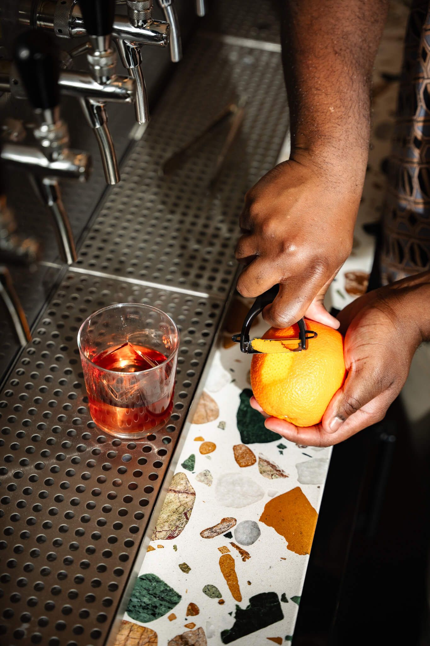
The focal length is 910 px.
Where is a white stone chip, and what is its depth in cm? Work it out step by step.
Pixel: (237, 490)
Opposite edges: (216, 488), (264, 493)
Apparent span = √((264 - 216)² + (493 - 488)²) = 48 px
Actual span ≈ 3.9 cm
Distance from the camera = focal length × actual span / apparent span = 910 × 3.9 / 48 = 73.9 cm
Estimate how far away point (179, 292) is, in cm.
84.7
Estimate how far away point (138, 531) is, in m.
0.675
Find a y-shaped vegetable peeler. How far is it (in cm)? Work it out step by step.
Pixel: (273, 342)
Opposite edges: (243, 321), (307, 344)
Apparent span = √((307 - 243)² + (344 - 321)²) = 68 px
Actual span ≈ 5.5 cm
Distance from the camera = focal length × actual span / apparent span = 910 × 5.5 / 68 = 73.6 cm
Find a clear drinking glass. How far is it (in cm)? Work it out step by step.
Pixel: (129, 367)
Opposite edges: (126, 303), (131, 436)
Apparent span = √((131 - 126)² + (436 - 303)²) = 133 px
Actual span ≈ 10.7 cm
Distance from the camera = focal length × actual span / apparent span = 910 × 10.7 / 133 = 73.2 cm
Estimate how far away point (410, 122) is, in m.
0.925
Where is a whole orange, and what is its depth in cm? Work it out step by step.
Pixel: (300, 376)
Opposite edges: (267, 413), (337, 332)
Apparent span = √((337 - 267)² + (413 - 332)²) = 107 px
Actual span ≈ 8.5 cm
Distance from the camera = focal length × actual span / apparent span = 910 × 8.5 / 107 = 72.3 cm
